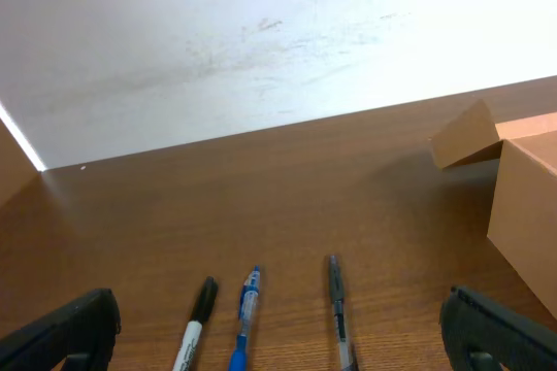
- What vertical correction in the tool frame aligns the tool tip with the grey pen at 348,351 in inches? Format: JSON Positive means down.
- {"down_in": 5.4}
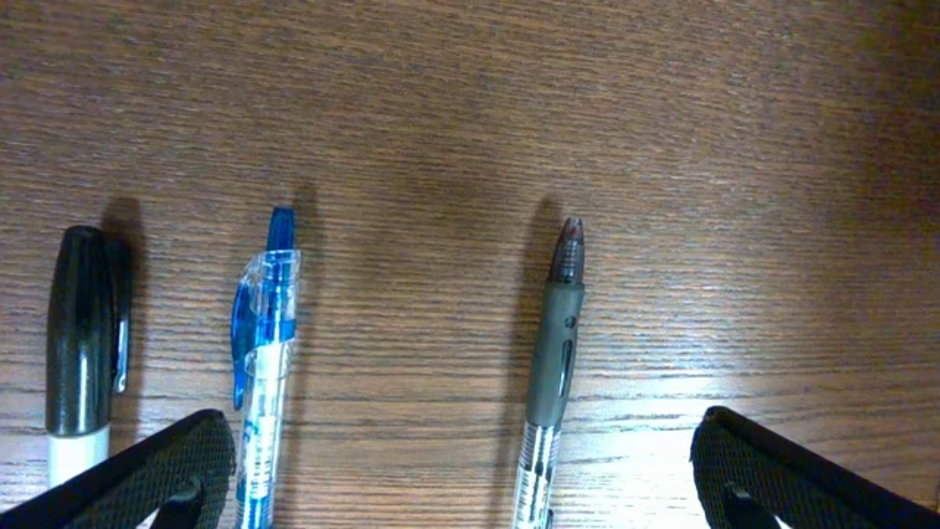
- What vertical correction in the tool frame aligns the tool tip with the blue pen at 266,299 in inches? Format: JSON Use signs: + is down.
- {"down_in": -0.5}
